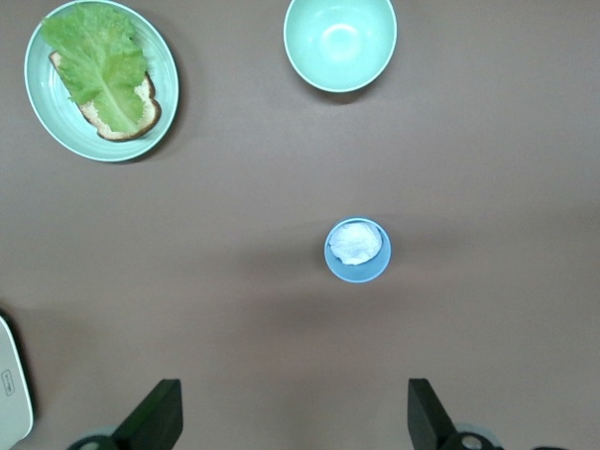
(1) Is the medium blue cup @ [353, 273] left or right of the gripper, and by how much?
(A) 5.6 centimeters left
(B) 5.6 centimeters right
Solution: B
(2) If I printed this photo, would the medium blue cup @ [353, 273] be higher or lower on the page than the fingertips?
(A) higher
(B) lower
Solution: A
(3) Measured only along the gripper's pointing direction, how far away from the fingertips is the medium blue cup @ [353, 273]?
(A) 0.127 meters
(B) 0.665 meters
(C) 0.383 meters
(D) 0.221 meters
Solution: C
